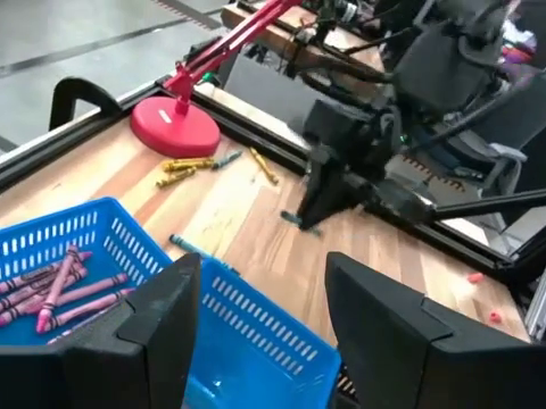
[request] If something is placed just left of the thin crayon at 3,288 in the picture, is it on the side of the thin crayon at 3,288 that faces the blue crayon at 175,239?
[reply] No
[request] A point further along the ray from the thin crayon at 3,288 past the blue crayon at 175,239 lies on which side of the blue crayon at 175,239, right or left?
[reply] Right
